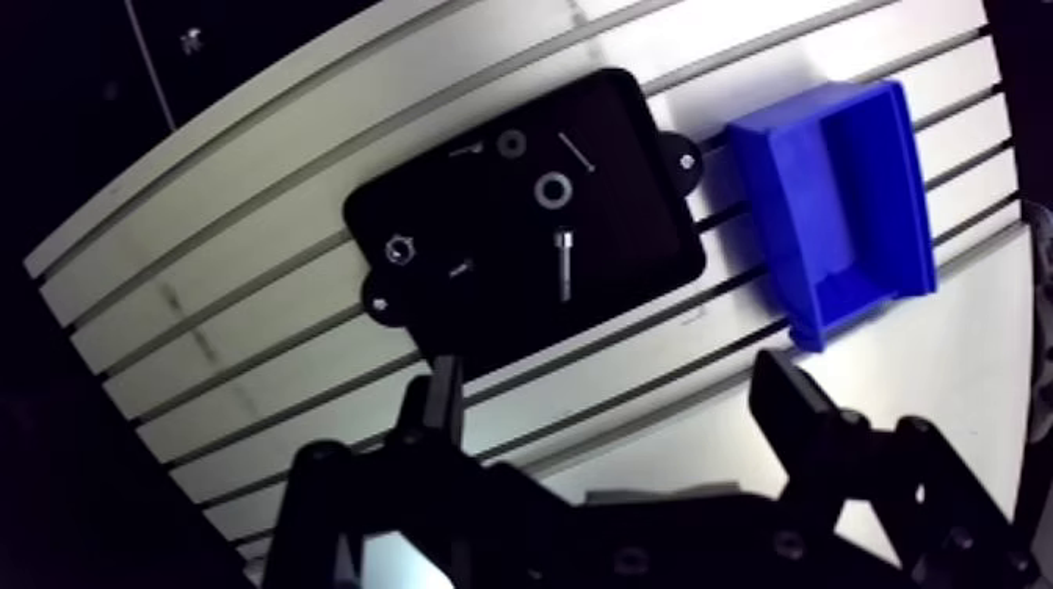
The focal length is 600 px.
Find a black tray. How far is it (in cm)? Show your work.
Position in the image: (627, 235)
Opposite edges: (363, 305), (677, 160)
Apparent size = √((677 − 363)² + (305 − 160)²) = 346 px
Physical size ≈ 22.6 cm
Distance = focal length × physical size ÷ apparent size = 600 × 22.6 ÷ 346 = 39.2 cm
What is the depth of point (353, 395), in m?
0.44
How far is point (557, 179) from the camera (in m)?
0.37
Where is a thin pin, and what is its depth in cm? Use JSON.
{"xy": [577, 154], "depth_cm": 36.5}
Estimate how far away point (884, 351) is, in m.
0.42
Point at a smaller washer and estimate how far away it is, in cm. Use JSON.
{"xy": [511, 146], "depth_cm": 36.4}
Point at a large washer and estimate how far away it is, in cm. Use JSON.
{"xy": [550, 190], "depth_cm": 37.6}
